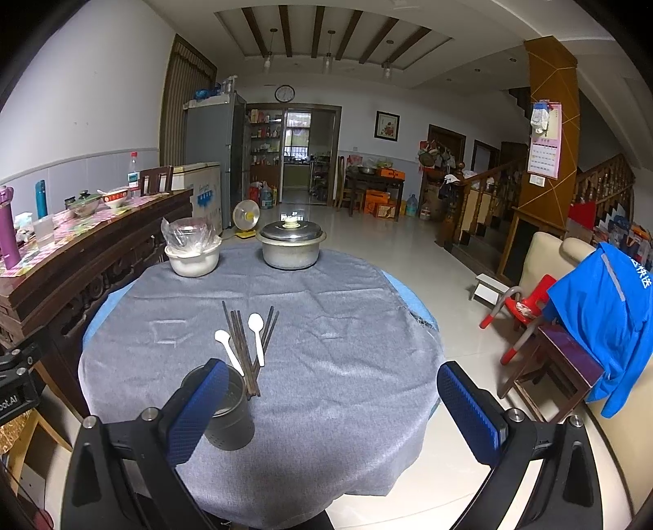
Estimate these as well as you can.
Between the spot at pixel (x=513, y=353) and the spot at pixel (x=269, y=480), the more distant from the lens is the spot at pixel (x=513, y=353).
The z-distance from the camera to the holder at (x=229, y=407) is 23.0 cm.
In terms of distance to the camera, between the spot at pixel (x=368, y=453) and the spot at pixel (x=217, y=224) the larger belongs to the spot at pixel (x=217, y=224).
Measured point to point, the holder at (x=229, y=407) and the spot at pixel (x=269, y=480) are 11.8 cm apart.
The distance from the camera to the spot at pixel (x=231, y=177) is 277.2 cm.
